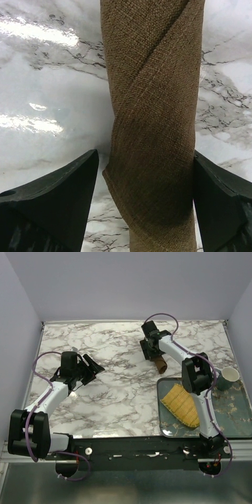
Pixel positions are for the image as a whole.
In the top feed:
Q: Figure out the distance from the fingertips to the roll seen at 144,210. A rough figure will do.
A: 0.04 meters.
